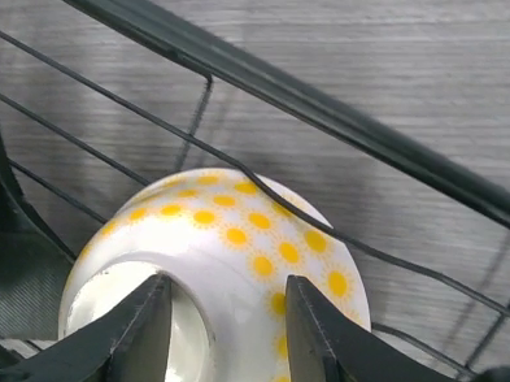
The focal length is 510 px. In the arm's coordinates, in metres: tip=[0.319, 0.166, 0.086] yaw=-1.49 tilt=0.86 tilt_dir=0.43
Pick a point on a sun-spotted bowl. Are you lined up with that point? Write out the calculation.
Sun-spotted bowl: pixel (201, 228)
Spot straight below the gripper: (227, 289)
Offset right in the image ≈ -0.009 m
Offset up in the image ≈ 0.017 m
Image right, in the arm's axes = (cos(yaw), sin(yaw)) = (cos(-1.49), sin(-1.49)) = (0.081, -0.997)
Image up, in the arm's axes = (-sin(yaw), cos(yaw)) = (0.997, 0.081)
Move = offset right × image right + offset up × image up = -0.009 × (0.081, -0.997) + 0.017 × (0.997, 0.081) = (0.016, 0.010) m
New position = tip + move = (0.319, 0.166) + (0.016, 0.010) = (0.335, 0.176) m
Distance to move = √(0.016² + 0.010²) = 0.019 m
Lined up (within 0.02 m)? 0.019 < 0.02, so yes
